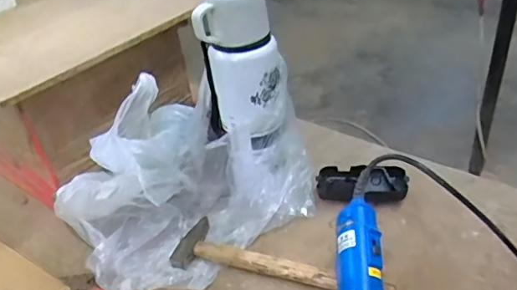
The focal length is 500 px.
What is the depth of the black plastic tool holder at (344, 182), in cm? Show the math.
Endpoints: (316, 183), (408, 186)
True size ≈ 11.8 cm
Size in the image = √((408 − 316)² + (186 − 183)²) = 92 px
Depth = focal length × true size ÷ size in the image = 500 × 11.8 ÷ 92 = 64.1 cm
